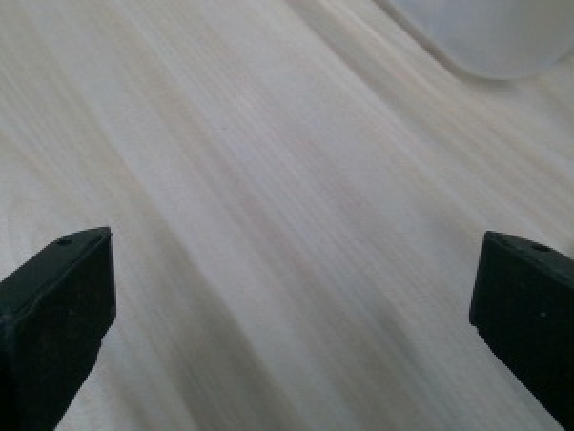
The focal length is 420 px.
How far back from the lens is the point at [330, 174]? In cm, please. Return JSON. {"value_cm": 14.2}
Distance of the point at [418, 121] from the lens? In cm, please. Return JSON. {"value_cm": 15.2}
Camera-to-point at [71, 14] range? In cm, please. Return JSON. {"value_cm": 16.2}
